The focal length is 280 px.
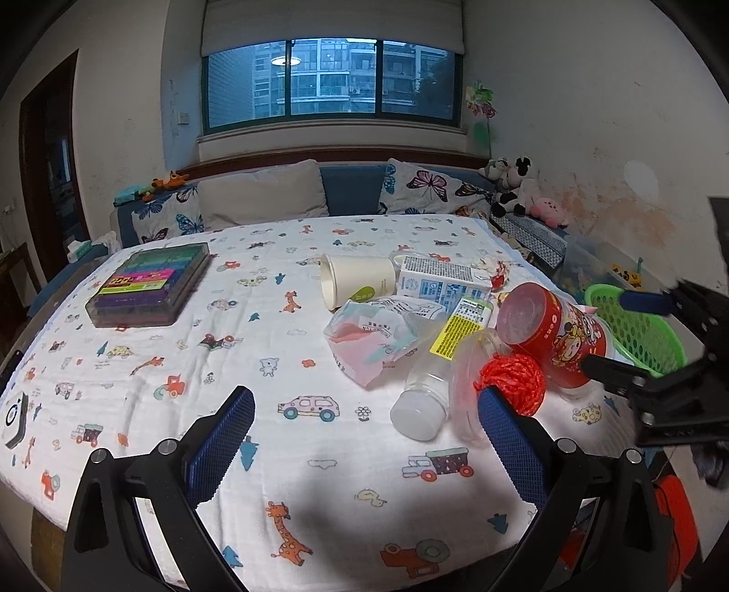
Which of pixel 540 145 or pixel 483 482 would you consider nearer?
pixel 483 482

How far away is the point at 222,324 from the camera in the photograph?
33.6cm

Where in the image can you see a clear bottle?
(438, 369)

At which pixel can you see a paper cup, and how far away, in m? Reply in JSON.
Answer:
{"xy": [356, 280], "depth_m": 0.333}

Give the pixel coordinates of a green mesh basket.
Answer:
[638,328]

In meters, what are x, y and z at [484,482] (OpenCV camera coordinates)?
(0.096, 0.136, 0.177)

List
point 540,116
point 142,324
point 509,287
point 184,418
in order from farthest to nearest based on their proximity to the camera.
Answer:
point 540,116 → point 509,287 → point 142,324 → point 184,418

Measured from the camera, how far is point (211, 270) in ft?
1.505

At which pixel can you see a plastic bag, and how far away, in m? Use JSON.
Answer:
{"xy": [369, 337], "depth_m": 0.262}

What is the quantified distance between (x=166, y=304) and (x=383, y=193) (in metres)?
1.184

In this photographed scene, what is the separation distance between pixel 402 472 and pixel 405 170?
1.353 metres

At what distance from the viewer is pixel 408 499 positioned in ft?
0.561

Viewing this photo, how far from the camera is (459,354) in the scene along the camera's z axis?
20.7 cm

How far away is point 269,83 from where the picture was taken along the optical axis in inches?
60.21

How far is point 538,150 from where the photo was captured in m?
1.155

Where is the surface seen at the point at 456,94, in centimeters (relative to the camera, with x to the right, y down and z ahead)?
(77.8, -179.9, 172.5)

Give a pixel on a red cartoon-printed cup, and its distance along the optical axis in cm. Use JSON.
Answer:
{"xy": [554, 335], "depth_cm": 18.2}

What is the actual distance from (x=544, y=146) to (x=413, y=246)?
131.8 cm

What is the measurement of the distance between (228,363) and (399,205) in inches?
46.73

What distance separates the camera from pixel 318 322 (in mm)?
339

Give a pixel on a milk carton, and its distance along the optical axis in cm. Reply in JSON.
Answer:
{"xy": [442, 280], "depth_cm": 30.3}

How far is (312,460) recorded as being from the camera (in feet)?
0.648

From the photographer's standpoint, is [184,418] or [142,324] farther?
[142,324]
